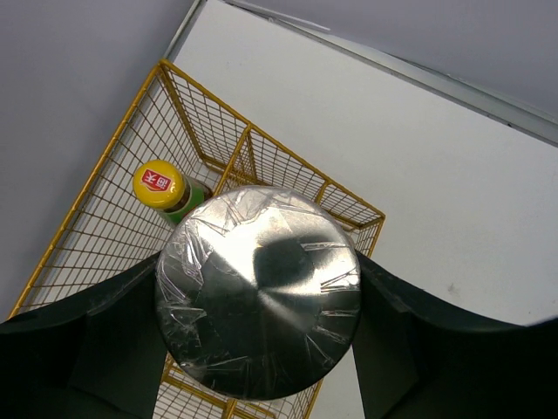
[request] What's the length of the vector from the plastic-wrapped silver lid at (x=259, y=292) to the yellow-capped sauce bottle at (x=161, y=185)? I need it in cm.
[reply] 14cm.
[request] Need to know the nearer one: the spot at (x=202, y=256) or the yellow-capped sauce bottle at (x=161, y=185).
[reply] The spot at (x=202, y=256).
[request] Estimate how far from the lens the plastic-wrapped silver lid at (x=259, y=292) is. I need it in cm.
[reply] 11cm.
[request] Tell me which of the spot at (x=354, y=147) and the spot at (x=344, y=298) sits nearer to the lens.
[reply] The spot at (x=344, y=298).
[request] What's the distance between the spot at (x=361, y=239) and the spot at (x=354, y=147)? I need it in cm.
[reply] 13cm.
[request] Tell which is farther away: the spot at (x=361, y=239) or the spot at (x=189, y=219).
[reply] The spot at (x=361, y=239).
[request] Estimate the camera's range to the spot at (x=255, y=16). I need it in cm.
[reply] 52cm.
